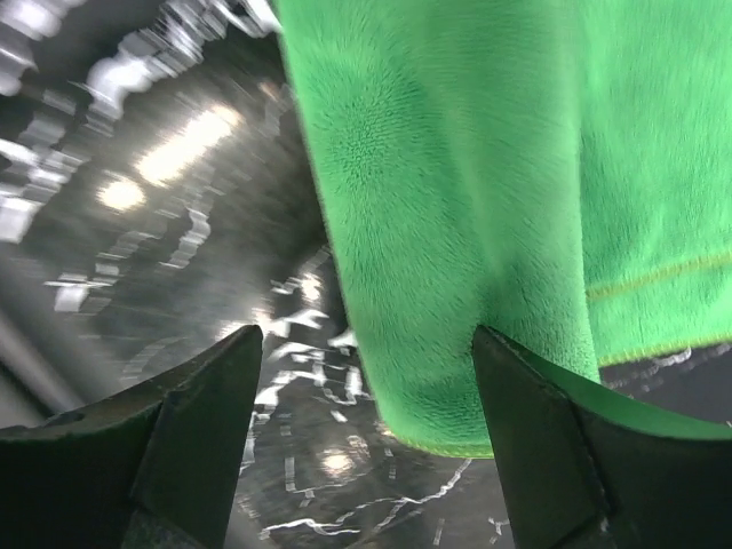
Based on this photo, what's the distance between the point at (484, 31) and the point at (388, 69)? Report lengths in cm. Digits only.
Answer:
2.8
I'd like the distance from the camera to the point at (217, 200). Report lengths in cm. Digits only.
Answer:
16.4
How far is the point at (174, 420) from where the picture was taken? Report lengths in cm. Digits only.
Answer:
8.5
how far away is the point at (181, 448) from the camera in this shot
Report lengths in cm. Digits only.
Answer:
8.8
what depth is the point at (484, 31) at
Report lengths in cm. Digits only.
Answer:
12.1
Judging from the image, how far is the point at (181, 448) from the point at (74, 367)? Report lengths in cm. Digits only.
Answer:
12.6
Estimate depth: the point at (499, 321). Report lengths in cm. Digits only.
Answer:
13.7
